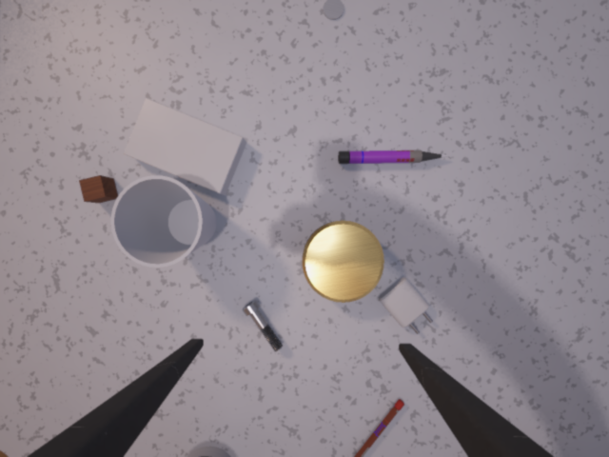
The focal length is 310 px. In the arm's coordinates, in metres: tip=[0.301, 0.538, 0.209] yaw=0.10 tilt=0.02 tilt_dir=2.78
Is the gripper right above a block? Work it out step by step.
Block: pixel (98, 188)
Where the gripper would land: (306, 275)
Gap right in the picture ≈ -0.223 m
Gap up in the picture ≈ 0.092 m
Picture right, in the arm's axes = (cos(yaw), sin(yaw)) = (cos(0.10), sin(0.10)) = (0.995, 0.100)
Picture up, in the arm's axes = (-sin(yaw), cos(yaw)) = (-0.100, 0.995)
Move = gap right × picture right + gap up × picture up = -0.223 × (0.995, 0.100) + 0.092 × (-0.100, 0.995) = (-0.231, 0.069) m
New position = tip + move = (0.301, 0.538) + (-0.231, 0.069) = (0.070, 0.607) m
Distance to move = √((-0.231)² + 0.069²) = 0.241 m
Lined up (within 0.02 m)? 0.241 ≥ 0.02, so no
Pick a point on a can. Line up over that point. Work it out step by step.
Can: pixel (343, 261)
Where the gripper would land: (306, 275)
Gap right in the picture ≈ 0.038 m
Gap up in the picture ≈ 0.020 m
Picture right, in the arm's axes = (cos(yaw), sin(yaw)) = (cos(0.10), sin(0.10)) = (0.995, 0.100)
Picture up, in the arm's axes = (-sin(yaw), cos(yaw)) = (-0.100, 0.995)
Move = gap right × picture right + gap up × picture up = 0.038 × (0.995, 0.100) + 0.020 × (-0.100, 0.995) = (0.036, 0.024) m
New position = tip + move = (0.301, 0.538) + (0.036, 0.024) = (0.337, 0.562) m
Distance to move = √(0.036² + 0.024²) = 0.043 m
Lined up before moving (within 0.02 m)? 0.043 ≥ 0.02, so no
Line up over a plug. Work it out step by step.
Plug: pixel (404, 303)
Where the gripper would land: (306, 275)
Gap right in the picture ≈ 0.108 m
Gap up in the picture ≈ -0.026 m
Picture right, in the arm's axes = (cos(yaw), sin(yaw)) = (cos(0.10), sin(0.10)) = (0.995, 0.100)
Picture up, in the arm's axes = (-sin(yaw), cos(yaw)) = (-0.100, 0.995)
Move = gap right × picture right + gap up × picture up = 0.108 × (0.995, 0.100) + (-0.026) × (-0.100, 0.995) = (0.110, -0.015) m
New position = tip + move = (0.301, 0.538) + (0.110, -0.015) = (0.411, 0.523) m
Distance to move = √(0.110² + (-0.015)²) = 0.111 m
Lined up before moving (within 0.02 m)? 0.111 ≥ 0.02, so no
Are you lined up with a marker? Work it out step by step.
Marker: pixel (386, 156)
Where the gripper would land: (306, 275)
Gap right in the picture ≈ 0.086 m
Gap up in the picture ≈ 0.132 m
Picture right, in the arm's axes = (cos(yaw), sin(yaw)) = (cos(0.10), sin(0.10)) = (0.995, 0.100)
Picture up, in the arm's axes = (-sin(yaw), cos(yaw)) = (-0.100, 0.995)
Move = gap right × picture right + gap up × picture up = 0.086 × (0.995, 0.100) + 0.132 × (-0.100, 0.995) = (0.072, 0.140) m
New position = tip + move = (0.301, 0.538) + (0.072, 0.140) = (0.373, 0.678) m
Distance to move = √(0.072² + 0.140²) = 0.157 m
Lined up (within 0.02 m)? 0.157 ≥ 0.02, so no
